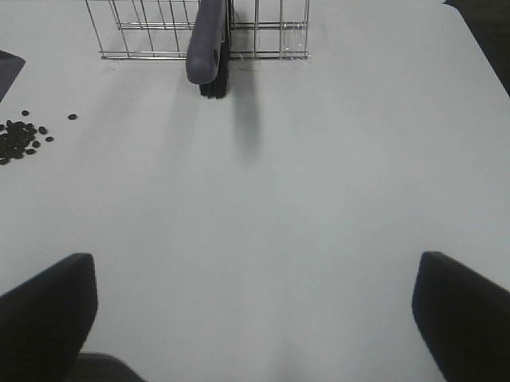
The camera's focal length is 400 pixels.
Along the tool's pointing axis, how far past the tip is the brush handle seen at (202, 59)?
Roughly 0.264 m.
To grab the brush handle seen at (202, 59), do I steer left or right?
Left.
